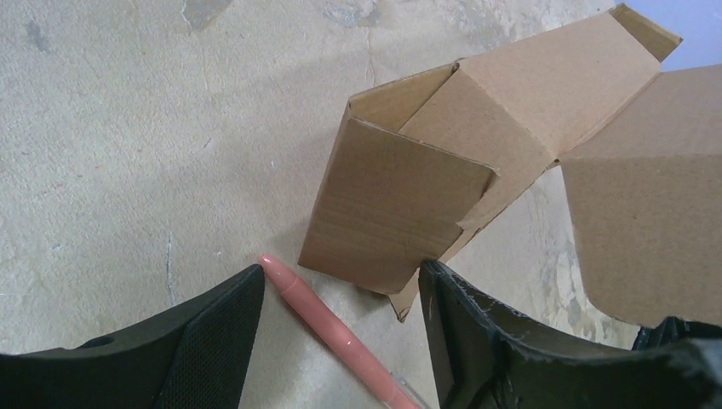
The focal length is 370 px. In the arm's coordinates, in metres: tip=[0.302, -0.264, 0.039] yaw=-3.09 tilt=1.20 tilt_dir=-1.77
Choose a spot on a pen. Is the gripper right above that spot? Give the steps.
Pen: pixel (296, 293)
Going straight down, the gripper lands at: (339, 268)
Error right in the picture ≈ -0.012 m
Error up in the picture ≈ -0.010 m
Picture right, in the arm's axes = (cos(yaw), sin(yaw)) = (cos(-3.09), sin(-3.09)) = (-0.999, -0.052)
Picture up, in the arm's axes = (-sin(yaw), cos(yaw)) = (0.052, -0.999)
Move = error right · picture right + error up · picture up = -0.012 · (-0.999, -0.052) + (-0.010) · (0.052, -0.999) = (0.011, 0.011) m
Goal = tip + move = (0.302, -0.264) + (0.011, 0.011) = (0.313, -0.253) m
Length of the move = √(0.011² + 0.011²) = 0.016 m
Lined up (within 0.02 m)? 0.016 < 0.02, so yes
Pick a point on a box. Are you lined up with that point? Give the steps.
Box: pixel (564, 101)
Going straight down, the gripper lands at: (339, 268)
Error right in the picture ≈ 0.053 m
Error up in the picture ≈ 0.058 m
Picture right, in the arm's axes = (cos(yaw), sin(yaw)) = (cos(-3.09), sin(-3.09)) = (-0.999, -0.052)
Picture up, in the arm's axes = (-sin(yaw), cos(yaw)) = (0.052, -0.999)
Move = error right · picture right + error up · picture up = 0.053 · (-0.999, -0.052) + 0.058 · (0.052, -0.999) = (-0.050, -0.061) m
Goal = tip + move = (0.302, -0.264) + (-0.050, -0.061) = (0.252, -0.325) m
Length of the move = √((-0.050)² + (-0.061)²) = 0.079 m
Lined up (within 0.02 m)? 0.079 ≥ 0.02, so no
